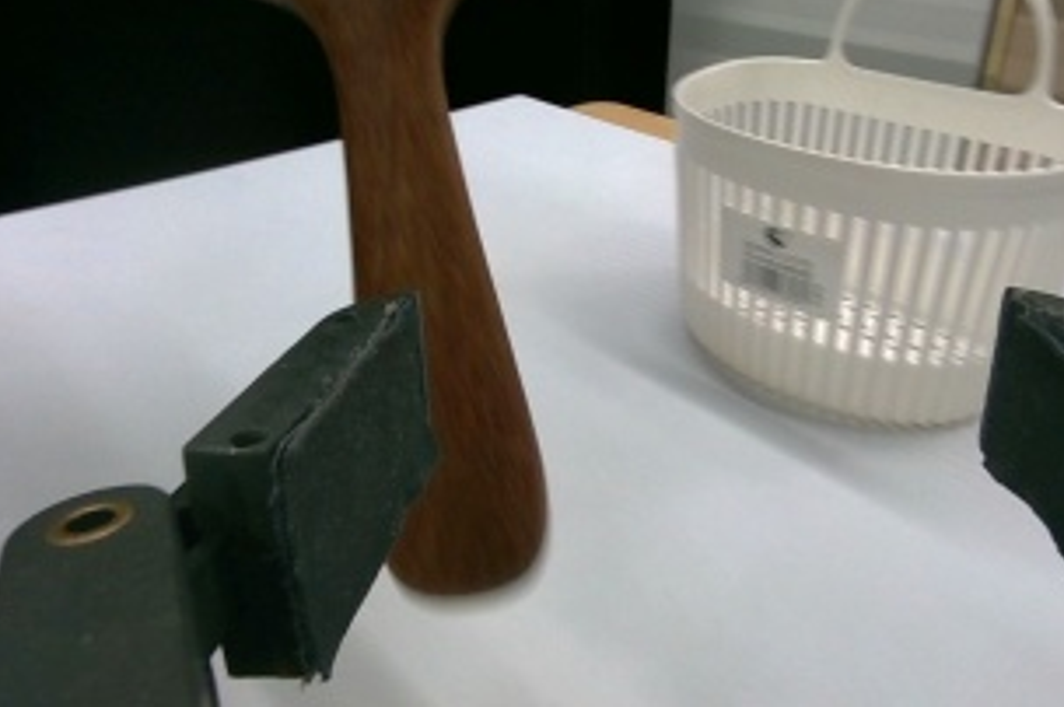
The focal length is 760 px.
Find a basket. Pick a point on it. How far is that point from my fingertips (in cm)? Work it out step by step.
Where the fingertips would meet: at (702, 344), depth: about 11.2 cm
Basket: at (887, 194), depth: about 23.1 cm
Forward = object depth - fingertip depth = 23.1 - 11.2 = 11.9 cm
Right of the fingertips: about 6.6 cm
Down from the fingertips: about -3.7 cm
Straight-line distance = sqrt(forward^2 + right^2 + down^2) = sqrt(11.9^2 + 6.6^2 + (-3.7)^2) = 14.1 cm
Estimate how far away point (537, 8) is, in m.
1.306
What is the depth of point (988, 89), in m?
1.385
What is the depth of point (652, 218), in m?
0.443
